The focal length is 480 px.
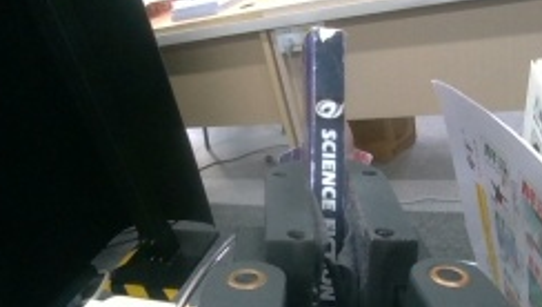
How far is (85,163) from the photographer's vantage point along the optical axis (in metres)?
1.62

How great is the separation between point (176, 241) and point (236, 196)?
37.5 cm

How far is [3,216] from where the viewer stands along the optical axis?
1.35 metres

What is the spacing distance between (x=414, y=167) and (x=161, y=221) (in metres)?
0.98

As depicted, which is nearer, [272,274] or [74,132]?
[272,274]

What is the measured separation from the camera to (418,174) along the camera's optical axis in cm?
184.2

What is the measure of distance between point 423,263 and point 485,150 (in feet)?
0.50

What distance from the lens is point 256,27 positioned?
1585 millimetres

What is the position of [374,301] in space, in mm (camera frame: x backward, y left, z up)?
(-78, -17, -24)

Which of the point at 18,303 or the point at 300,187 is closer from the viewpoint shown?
the point at 300,187

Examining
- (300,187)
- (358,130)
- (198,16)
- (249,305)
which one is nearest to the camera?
(249,305)

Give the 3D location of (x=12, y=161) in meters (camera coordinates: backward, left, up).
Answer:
(-1.370, 0.730, -0.022)

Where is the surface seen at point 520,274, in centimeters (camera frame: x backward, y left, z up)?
(-21.0, -11.1, -5.4)

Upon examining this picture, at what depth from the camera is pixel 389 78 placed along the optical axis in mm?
1508

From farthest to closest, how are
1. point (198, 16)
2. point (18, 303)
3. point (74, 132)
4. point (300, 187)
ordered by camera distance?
point (198, 16), point (74, 132), point (18, 303), point (300, 187)

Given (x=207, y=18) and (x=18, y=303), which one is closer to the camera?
(x=18, y=303)

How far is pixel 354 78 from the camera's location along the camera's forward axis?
5.113ft

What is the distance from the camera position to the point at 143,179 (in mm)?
1597

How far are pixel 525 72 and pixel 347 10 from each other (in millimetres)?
528

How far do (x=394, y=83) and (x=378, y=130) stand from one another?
0.47m

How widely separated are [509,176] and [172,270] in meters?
1.56

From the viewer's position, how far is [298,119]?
1.73m

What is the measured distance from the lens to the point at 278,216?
0.274 feet
